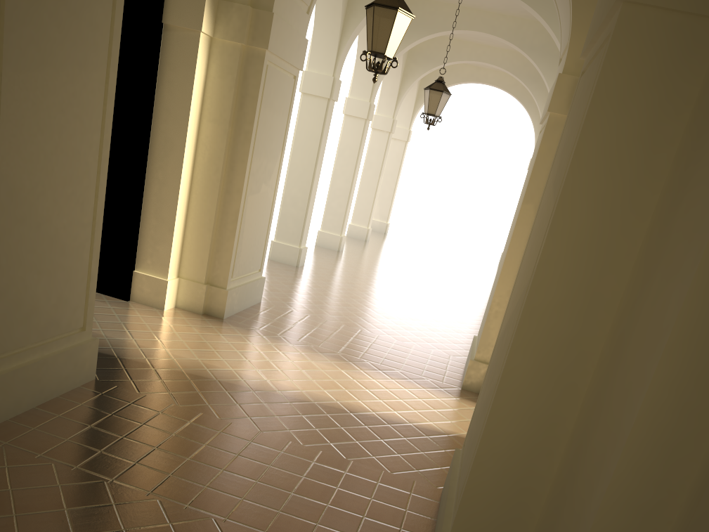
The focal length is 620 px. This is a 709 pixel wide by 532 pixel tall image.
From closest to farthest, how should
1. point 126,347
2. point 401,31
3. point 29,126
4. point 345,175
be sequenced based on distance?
point 29,126, point 401,31, point 126,347, point 345,175

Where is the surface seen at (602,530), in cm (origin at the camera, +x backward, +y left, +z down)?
(-257, -110, 116)

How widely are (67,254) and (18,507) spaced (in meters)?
2.21

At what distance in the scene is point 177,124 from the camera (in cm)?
825

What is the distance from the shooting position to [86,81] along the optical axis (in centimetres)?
507

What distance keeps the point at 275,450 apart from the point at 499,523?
228cm

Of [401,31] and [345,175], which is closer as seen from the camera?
[401,31]

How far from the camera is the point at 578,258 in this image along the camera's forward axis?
3.44 m

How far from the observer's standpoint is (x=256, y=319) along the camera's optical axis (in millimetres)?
9195

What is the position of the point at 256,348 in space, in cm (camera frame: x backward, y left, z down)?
(-790, 127, 106)

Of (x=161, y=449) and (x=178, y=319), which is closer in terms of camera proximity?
(x=161, y=449)

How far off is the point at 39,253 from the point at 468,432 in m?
3.71

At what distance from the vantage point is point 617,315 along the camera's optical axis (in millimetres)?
3361

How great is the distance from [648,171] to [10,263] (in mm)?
4301

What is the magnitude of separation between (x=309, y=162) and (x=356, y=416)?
8232mm

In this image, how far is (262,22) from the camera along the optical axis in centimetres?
824

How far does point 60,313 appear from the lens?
528 centimetres

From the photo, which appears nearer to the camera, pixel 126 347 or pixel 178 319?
pixel 126 347

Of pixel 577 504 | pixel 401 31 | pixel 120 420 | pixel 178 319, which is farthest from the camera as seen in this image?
pixel 178 319

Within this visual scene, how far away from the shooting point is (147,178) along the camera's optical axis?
843 centimetres

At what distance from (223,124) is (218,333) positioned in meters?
2.73

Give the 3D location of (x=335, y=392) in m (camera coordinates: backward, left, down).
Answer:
(-6.99, 0.22, 1.45)

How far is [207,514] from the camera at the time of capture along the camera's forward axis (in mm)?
4131
